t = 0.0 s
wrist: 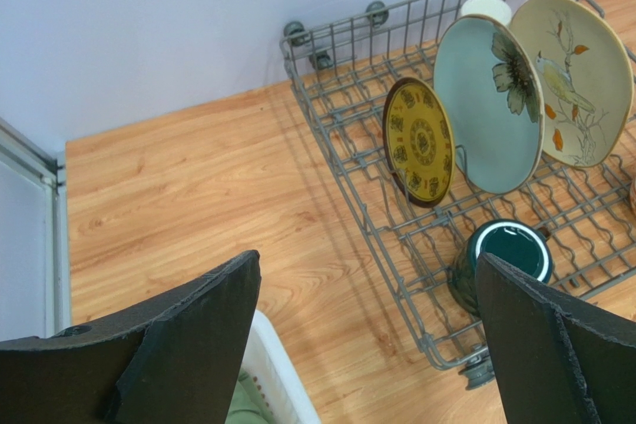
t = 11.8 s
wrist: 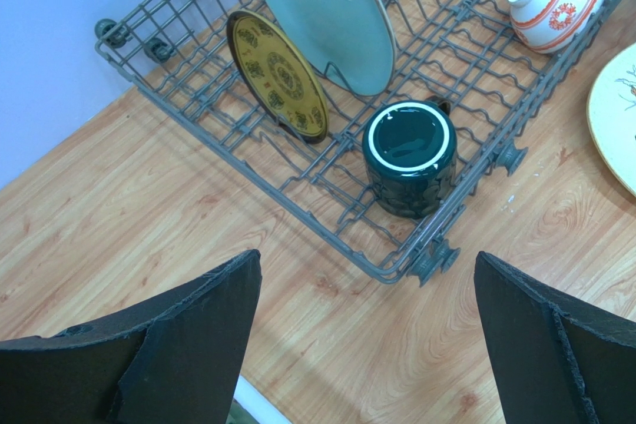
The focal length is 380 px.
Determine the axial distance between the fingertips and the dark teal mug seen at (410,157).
16.8 cm

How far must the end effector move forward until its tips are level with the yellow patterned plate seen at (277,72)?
30.7 cm

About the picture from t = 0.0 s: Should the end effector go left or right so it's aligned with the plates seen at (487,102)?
right

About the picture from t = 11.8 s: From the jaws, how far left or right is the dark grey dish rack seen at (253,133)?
left by 14.7 cm

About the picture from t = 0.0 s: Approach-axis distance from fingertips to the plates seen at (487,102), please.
29.6 cm

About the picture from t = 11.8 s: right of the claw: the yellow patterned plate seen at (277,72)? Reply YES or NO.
NO

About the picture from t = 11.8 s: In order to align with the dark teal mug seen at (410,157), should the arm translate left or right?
right

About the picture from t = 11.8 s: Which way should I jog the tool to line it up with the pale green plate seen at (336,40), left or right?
left

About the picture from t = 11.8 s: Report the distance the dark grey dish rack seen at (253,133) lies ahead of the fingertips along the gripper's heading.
30.3 cm

